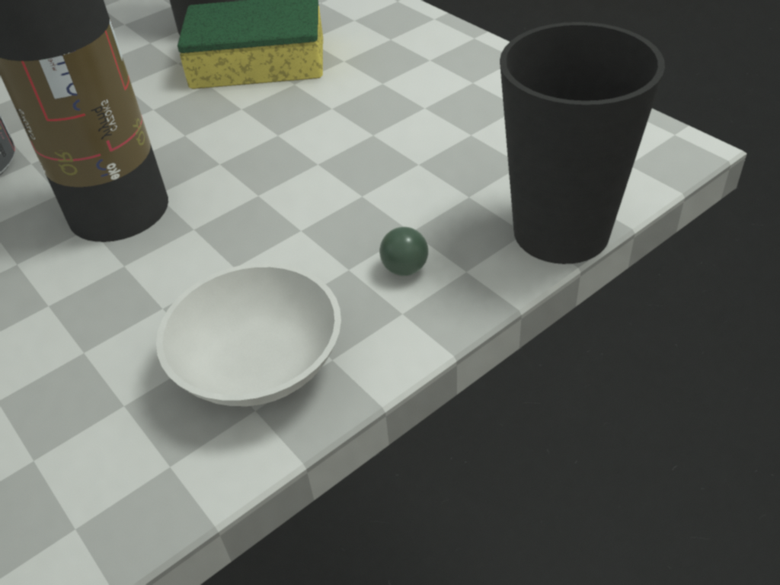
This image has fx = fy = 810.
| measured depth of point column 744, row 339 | 132 centimetres |
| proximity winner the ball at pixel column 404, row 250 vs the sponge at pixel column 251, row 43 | the ball |
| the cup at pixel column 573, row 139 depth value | 36 centimetres |
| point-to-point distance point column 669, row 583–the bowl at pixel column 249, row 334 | 85 centimetres |
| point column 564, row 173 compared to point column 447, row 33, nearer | point column 564, row 173 |
